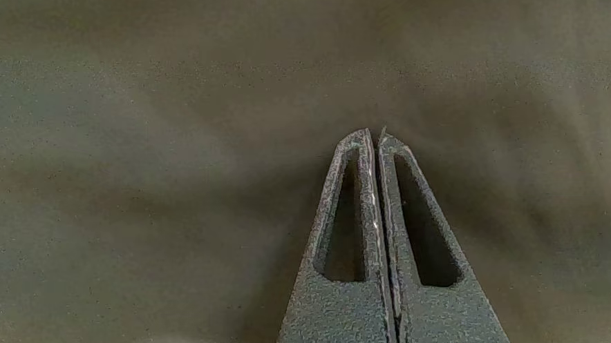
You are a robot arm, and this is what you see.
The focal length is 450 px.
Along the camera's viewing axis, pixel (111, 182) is 12.3 cm out.
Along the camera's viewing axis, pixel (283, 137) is 12.6 cm out.
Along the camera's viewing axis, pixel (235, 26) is 12.3 cm out.
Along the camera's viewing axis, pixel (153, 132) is 12.3 cm out.
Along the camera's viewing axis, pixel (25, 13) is 11.9 cm out.
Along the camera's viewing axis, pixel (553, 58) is 13.3 cm out.
